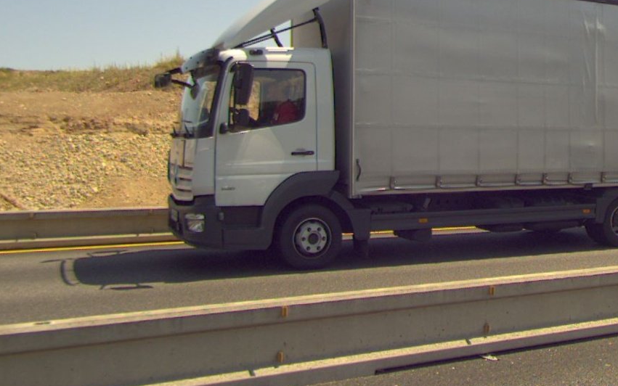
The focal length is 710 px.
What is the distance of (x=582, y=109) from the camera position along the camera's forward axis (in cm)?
955

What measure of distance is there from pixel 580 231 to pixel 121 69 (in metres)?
45.0

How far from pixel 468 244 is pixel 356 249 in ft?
5.78

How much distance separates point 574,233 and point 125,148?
29.5 meters

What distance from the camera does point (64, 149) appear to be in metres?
36.3

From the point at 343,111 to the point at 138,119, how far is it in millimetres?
31455

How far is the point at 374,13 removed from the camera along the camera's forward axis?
900 centimetres

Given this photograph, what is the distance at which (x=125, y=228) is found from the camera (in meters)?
11.2

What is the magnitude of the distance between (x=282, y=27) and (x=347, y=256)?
2880 millimetres

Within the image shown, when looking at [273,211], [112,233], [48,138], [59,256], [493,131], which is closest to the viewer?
[273,211]

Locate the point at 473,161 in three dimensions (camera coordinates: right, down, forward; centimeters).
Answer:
(212, -38, 902)

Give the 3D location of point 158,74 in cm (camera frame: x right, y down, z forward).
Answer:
(-998, -788, 5163)

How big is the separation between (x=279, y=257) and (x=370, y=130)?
6.13 feet

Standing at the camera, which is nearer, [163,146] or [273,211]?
[273,211]

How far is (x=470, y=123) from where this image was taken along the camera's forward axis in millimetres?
8971

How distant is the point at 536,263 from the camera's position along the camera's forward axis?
8514mm

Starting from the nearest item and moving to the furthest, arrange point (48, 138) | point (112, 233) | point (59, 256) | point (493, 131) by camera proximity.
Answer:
point (493, 131) → point (59, 256) → point (112, 233) → point (48, 138)

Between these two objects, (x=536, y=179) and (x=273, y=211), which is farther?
(x=536, y=179)

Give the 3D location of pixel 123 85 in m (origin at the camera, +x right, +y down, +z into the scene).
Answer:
(-9.79, -5.66, 41.48)

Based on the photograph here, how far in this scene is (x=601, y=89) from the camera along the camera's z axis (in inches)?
377

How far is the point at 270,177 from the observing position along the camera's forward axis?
8.41 m

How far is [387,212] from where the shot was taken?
9.20 m

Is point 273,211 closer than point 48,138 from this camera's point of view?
Yes
